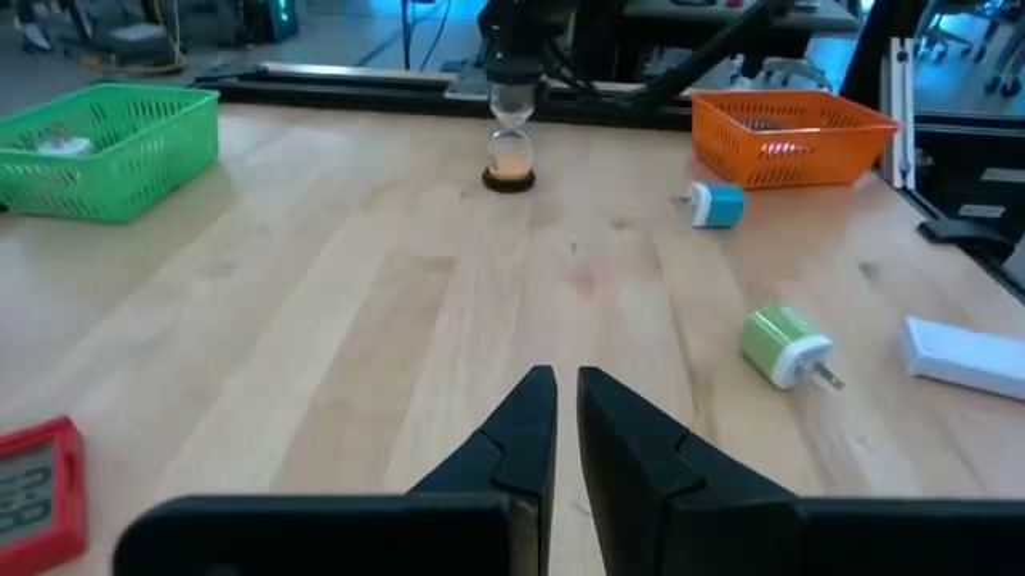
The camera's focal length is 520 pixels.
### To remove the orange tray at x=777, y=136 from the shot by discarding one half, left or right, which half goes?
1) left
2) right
2) right

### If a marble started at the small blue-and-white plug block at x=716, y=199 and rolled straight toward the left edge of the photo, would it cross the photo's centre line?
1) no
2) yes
2) yes

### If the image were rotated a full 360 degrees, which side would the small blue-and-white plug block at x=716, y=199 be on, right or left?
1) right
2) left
1) right

